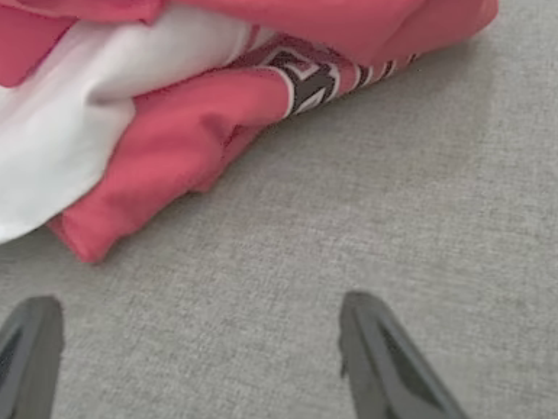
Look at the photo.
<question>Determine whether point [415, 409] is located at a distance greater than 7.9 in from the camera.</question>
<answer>No</answer>
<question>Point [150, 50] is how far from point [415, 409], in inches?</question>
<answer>Approximately 5.4 in</answer>
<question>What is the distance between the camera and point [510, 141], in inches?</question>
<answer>Approximately 9.3 in</answer>
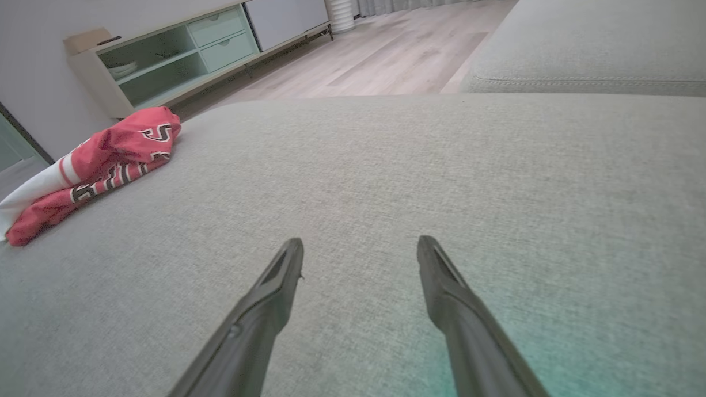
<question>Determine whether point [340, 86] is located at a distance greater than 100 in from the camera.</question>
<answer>No</answer>
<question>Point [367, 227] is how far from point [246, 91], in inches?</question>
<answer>Approximately 85.6 in</answer>
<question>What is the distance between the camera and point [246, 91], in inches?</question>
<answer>Approximately 80.9 in</answer>
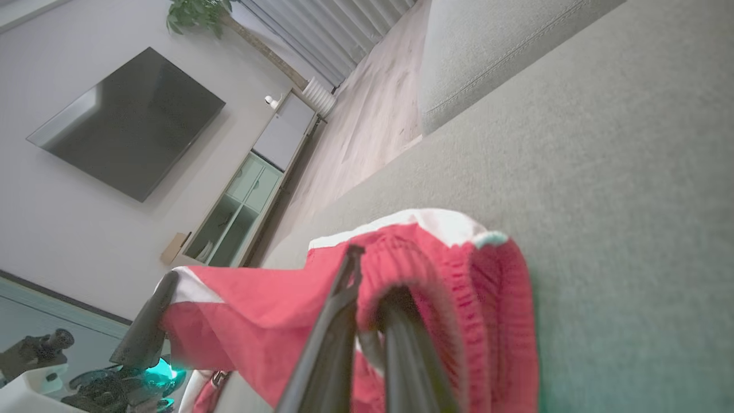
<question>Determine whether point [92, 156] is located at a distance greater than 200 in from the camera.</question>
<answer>No</answer>
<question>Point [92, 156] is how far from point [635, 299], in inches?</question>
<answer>Approximately 103.2 in</answer>
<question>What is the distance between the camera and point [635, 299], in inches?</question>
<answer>Approximately 4.3 in</answer>
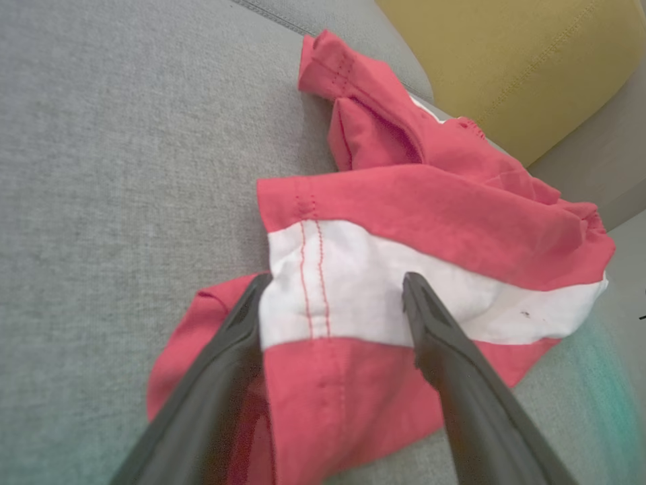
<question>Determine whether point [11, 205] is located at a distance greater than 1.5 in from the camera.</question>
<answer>Yes</answer>
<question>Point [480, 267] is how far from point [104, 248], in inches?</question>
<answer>Approximately 5.7 in</answer>
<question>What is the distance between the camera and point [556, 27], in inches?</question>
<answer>Approximately 21.8 in</answer>
